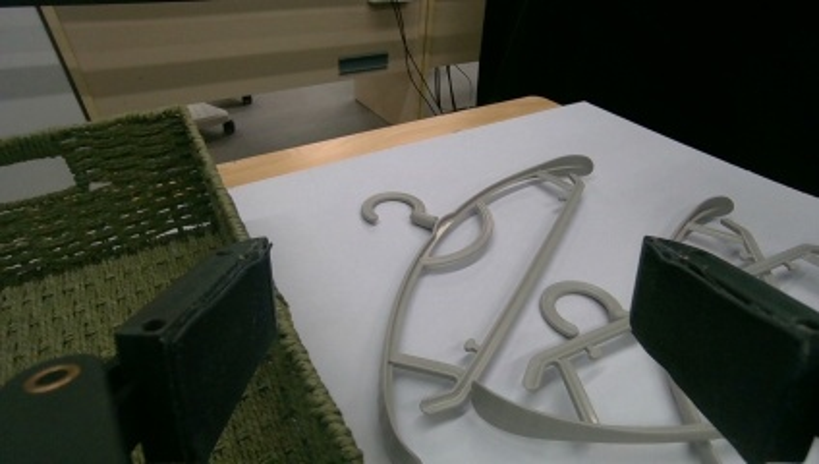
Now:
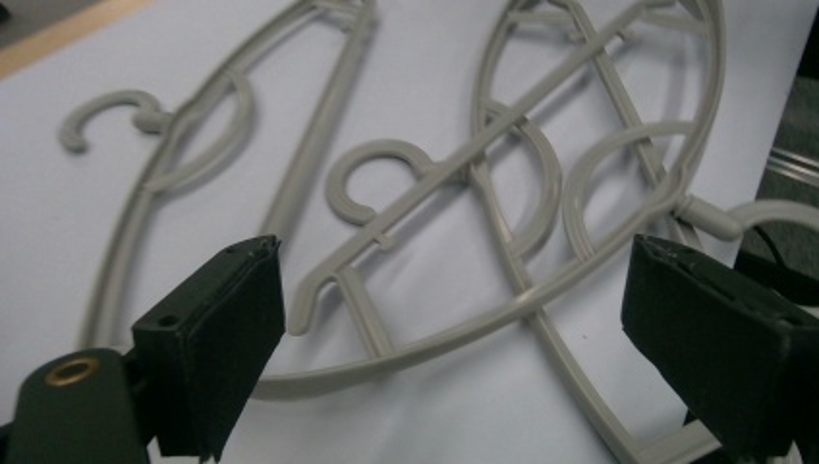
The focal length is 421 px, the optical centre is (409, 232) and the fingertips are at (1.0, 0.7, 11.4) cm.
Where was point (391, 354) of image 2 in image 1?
[597, 425]
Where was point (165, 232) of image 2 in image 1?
[424, 294]
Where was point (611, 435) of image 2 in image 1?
out of view
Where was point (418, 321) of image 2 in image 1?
[614, 413]
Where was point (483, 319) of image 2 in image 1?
[662, 430]
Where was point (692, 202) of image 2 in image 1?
out of view
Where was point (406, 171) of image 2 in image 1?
[601, 311]
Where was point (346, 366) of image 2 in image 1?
[563, 418]
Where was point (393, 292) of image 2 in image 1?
[592, 387]
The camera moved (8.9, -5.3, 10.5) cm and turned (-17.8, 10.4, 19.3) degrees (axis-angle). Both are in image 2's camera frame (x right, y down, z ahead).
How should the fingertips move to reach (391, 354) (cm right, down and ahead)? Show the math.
In image 1: (597, 425)
Lens distortion: small
Corrected for the turn = (597, 425) rotated by (17.8, -10.4, -19.3) degrees = (529, 227)
Parallax in x = 529 - 391 = 138 px
Pixels from centre = 529 - 409 = 120 px
Depth = (focal length × move right - pixels from centre × move ahead) / parallax = (421 × 8.9 - 120 × 10.5) / 138 = (3746.9 - 1260) / 138 = 2486.9 / 138 = 18.0 cm
Right of the camera = (x - centre x) × depth / focal length = (391 - 409) × 18.0 / 421 = -0.8 cm
Down from the camera = (y - centre y) × depth / focal length = (354 - 232) × 18.0 / 421 = 5.2 cm
From the fingertips = (right, down, depth) - fingertips = (-0.8, 5.2, 18.0) - (1.0, 0.7, 11.4) = (-1.8, 4.5, 6.6) cm
Between the fingers? no
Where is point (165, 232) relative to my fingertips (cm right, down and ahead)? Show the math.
In image 1: (424, 294)
Lens distortion: small
Corrected for the turn = (424, 294) rotated by (17.8, -10.4, -19.3) degrees = (346, 169)
Parallax in x = 346 - 165 = 181 px
Pixels from centre = 346 - 409 = -63 px
Depth = (focal length × move right - pixels from centre × move ahead) / parallax = (421 × 8.9 - (-63) × 10.5) / 181 = (3746.9 - (-661.5)) / 181 = 4408.4 / 181 = 24.4 cm
Right of the camera ≈ -14.3 cm
Down from the camera ≈ 0.0 cm
From the fingertips = (right, down, depth) - fingertips = (-14.3, 0.0, 24.4) - (1.0, 0.7, 11.4) = (-15.3, -0.7, 13.0) cm
Between the fingers? no
